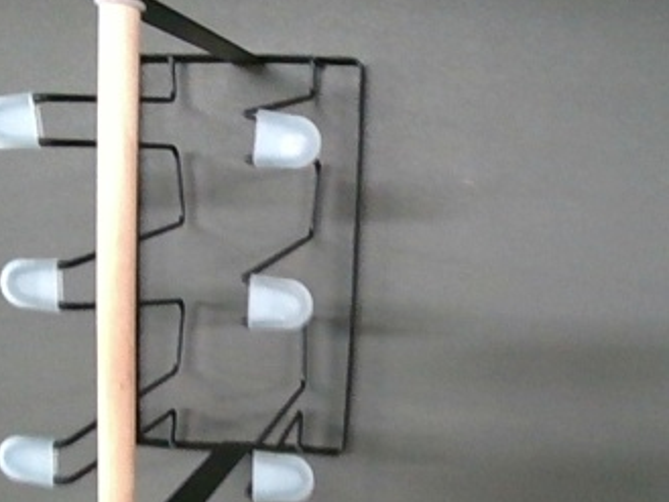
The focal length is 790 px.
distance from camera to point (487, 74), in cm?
44.2 cm
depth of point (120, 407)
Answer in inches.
11.5 in
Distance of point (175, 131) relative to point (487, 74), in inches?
7.0 in
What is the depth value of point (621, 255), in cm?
43.6 cm
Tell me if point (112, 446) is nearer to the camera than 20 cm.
no
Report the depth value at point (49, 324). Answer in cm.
49.1 cm
